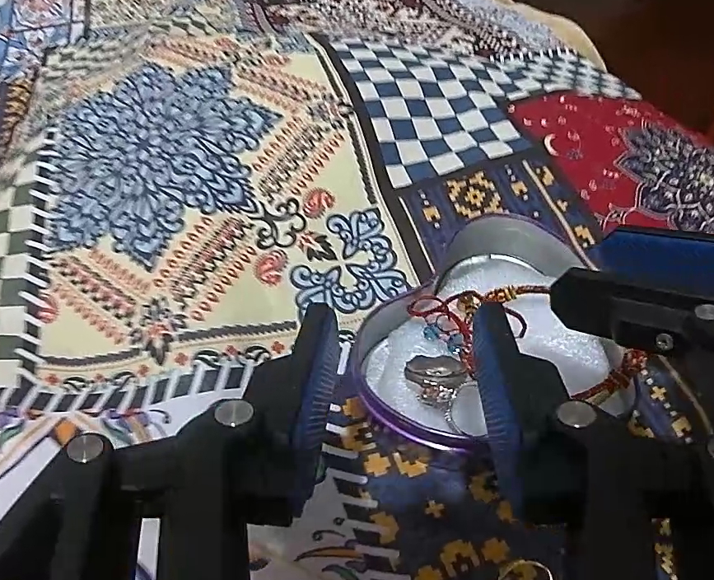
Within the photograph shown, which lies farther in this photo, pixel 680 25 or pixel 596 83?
pixel 680 25

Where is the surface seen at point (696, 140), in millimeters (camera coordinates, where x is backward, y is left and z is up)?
(-276, -229, 92)

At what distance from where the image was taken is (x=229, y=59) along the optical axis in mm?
275

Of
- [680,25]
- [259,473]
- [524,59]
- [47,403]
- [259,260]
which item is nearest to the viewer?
[259,473]

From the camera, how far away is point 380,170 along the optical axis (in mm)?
253

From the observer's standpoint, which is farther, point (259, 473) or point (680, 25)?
point (680, 25)

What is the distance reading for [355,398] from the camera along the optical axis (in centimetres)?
19.6

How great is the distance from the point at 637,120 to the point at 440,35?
213 mm

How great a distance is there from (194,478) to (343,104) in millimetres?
231

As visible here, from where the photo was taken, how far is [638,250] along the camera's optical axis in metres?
0.15

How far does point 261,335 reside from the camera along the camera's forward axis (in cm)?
20.4

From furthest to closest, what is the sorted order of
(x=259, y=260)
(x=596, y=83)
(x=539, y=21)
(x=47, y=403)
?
(x=539, y=21) > (x=596, y=83) > (x=259, y=260) > (x=47, y=403)

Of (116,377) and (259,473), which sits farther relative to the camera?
(116,377)

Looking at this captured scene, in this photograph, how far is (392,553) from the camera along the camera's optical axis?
15.8 cm

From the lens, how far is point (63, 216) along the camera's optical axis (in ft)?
0.71

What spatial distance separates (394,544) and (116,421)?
0.11 metres

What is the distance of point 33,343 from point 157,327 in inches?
2.26

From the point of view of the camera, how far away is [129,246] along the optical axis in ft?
0.70

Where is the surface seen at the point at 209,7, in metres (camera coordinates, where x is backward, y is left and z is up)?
(-0.446, 0.160, 0.281)

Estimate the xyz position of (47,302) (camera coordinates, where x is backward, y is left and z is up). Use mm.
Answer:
(-193, 136, -12)

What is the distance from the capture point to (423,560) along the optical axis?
6.16 inches

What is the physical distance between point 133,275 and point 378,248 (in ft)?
0.37
